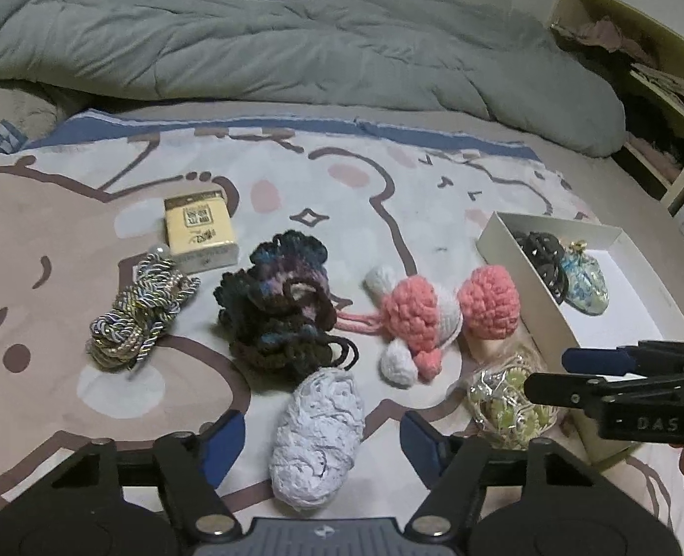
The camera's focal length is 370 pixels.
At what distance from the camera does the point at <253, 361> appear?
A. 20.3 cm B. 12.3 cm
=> A
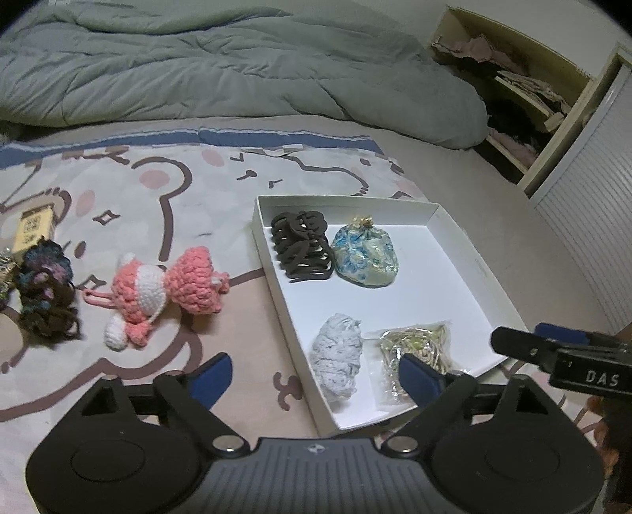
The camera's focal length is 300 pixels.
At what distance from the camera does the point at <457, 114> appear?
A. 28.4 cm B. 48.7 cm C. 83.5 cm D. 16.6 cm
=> C
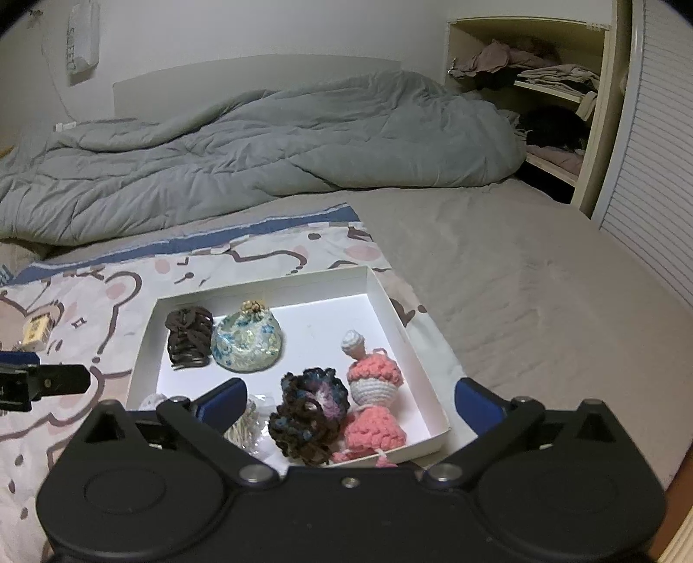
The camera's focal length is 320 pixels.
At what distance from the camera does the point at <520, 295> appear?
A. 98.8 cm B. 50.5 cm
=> B
